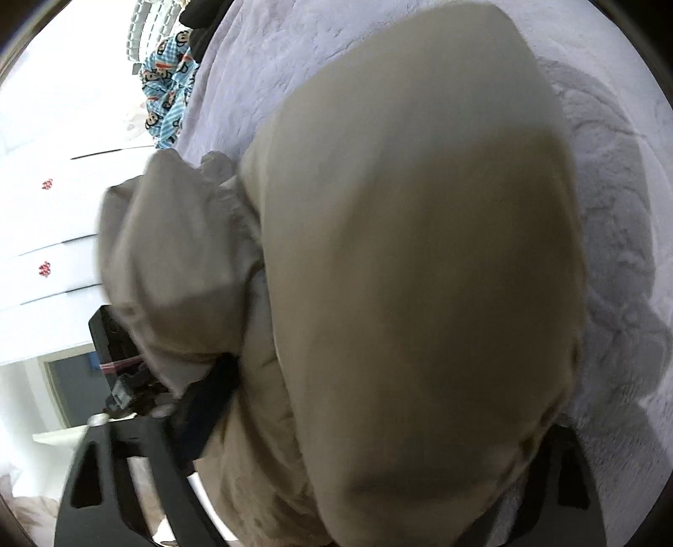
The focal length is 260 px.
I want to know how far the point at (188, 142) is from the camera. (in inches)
18.1 inches

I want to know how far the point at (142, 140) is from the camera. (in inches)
59.6 inches

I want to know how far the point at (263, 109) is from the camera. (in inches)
7.4 inches

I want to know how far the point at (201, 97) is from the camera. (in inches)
14.1 inches

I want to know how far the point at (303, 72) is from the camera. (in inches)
5.4 inches

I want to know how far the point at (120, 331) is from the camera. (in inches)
8.3 inches

